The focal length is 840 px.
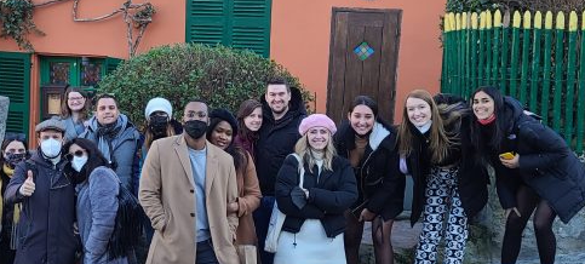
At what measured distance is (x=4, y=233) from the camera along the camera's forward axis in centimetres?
553

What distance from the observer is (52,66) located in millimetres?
10798

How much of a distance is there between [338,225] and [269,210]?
78 centimetres

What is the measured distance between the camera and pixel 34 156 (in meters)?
5.33

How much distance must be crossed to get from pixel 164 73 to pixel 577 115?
3220 mm

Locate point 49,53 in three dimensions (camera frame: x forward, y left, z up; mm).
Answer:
(10603, 3155, 1009)

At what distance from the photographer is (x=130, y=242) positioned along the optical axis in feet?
17.9

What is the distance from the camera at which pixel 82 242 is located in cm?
539

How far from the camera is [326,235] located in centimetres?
533

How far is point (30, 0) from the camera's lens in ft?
34.0

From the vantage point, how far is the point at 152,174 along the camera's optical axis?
5160mm

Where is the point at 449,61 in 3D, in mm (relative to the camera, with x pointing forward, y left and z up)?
(7439, -1343, 616)

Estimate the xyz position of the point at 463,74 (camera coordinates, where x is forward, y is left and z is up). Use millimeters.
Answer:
(7109, -1388, 478)

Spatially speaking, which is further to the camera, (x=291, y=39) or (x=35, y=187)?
(x=291, y=39)

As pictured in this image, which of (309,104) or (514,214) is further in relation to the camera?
(309,104)

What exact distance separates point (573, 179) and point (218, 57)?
2952 millimetres

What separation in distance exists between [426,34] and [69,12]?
442 cm

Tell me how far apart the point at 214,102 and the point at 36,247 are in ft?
6.70

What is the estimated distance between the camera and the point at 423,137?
225 inches

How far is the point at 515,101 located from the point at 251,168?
178 centimetres
